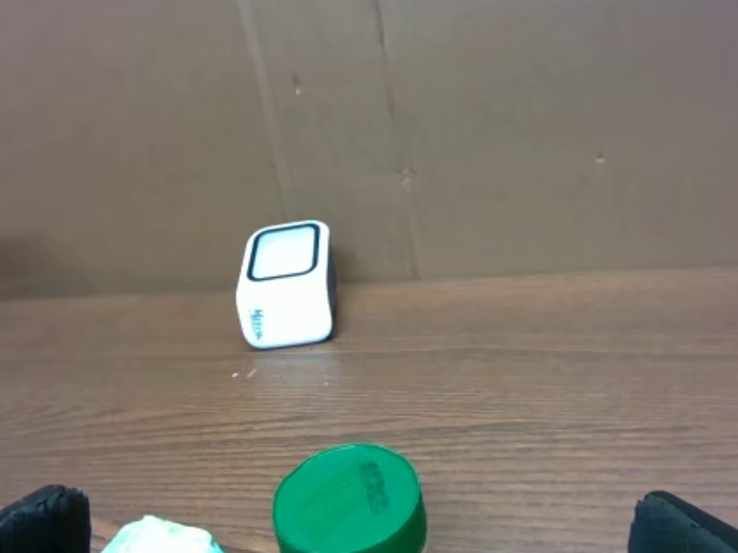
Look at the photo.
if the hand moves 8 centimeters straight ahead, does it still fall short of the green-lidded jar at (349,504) Yep.
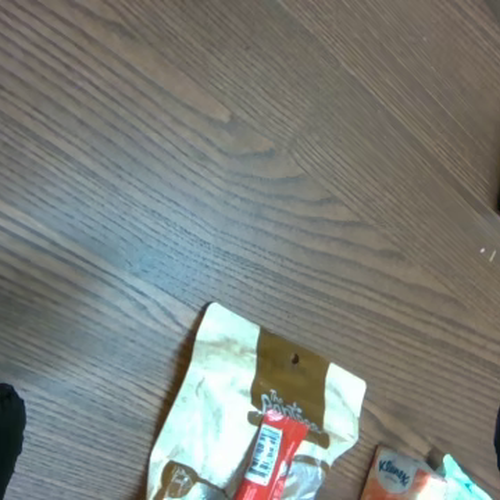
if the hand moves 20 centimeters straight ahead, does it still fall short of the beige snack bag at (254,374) Nope.
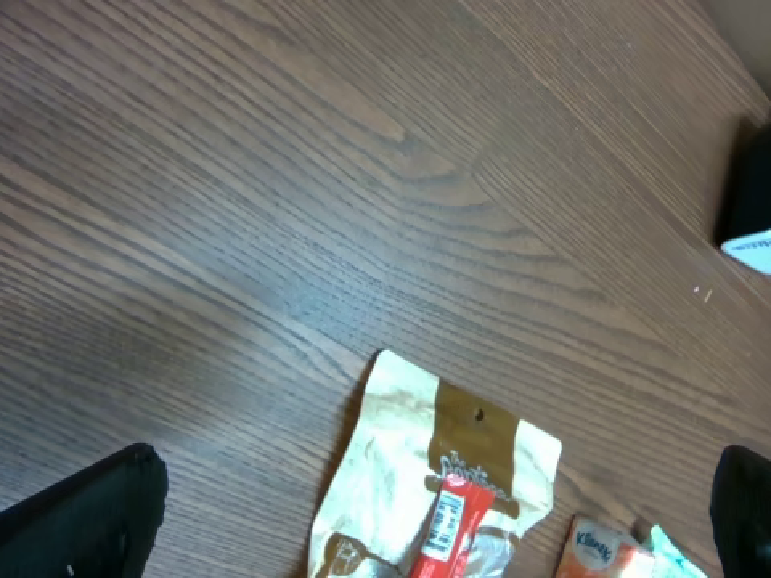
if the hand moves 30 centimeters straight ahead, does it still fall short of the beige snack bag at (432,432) Nope.
